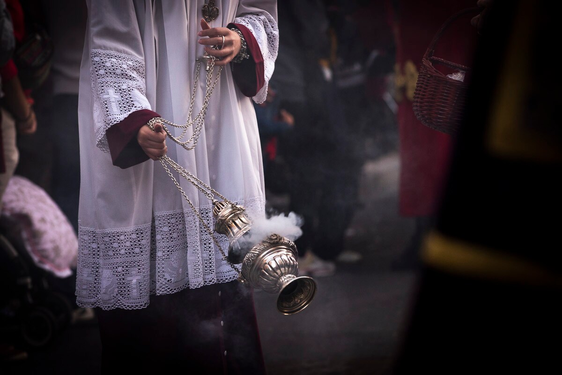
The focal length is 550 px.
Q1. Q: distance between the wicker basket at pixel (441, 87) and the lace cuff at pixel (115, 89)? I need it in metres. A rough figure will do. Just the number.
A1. 0.9

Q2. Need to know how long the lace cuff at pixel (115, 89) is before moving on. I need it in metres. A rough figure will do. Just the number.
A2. 0.3

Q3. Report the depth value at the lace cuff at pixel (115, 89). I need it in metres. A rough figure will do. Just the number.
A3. 1.5

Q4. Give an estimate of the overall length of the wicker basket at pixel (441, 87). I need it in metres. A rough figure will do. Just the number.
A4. 0.3

